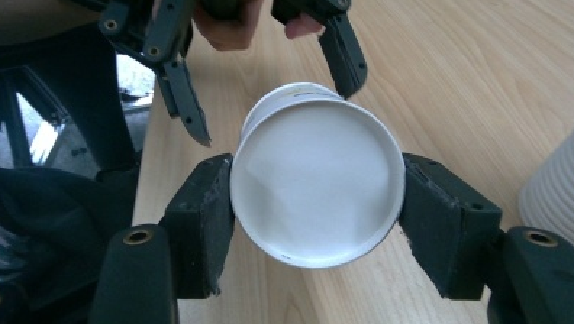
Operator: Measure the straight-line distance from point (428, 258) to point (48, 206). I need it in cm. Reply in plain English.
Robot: Around 32.7 centimeters.
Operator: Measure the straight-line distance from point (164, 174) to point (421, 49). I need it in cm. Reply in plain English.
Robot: Around 27.4 centimeters.
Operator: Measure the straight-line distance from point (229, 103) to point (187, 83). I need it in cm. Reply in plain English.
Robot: Around 14.9 centimeters.
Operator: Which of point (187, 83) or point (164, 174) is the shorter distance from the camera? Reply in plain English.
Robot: Point (187, 83), it seems.
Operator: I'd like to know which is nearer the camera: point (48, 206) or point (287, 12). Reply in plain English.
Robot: It's point (287, 12).
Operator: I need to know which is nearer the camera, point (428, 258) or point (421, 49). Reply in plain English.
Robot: Point (428, 258), by the look of it.
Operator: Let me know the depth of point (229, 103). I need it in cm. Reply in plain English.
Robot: 29.3 centimeters or so.
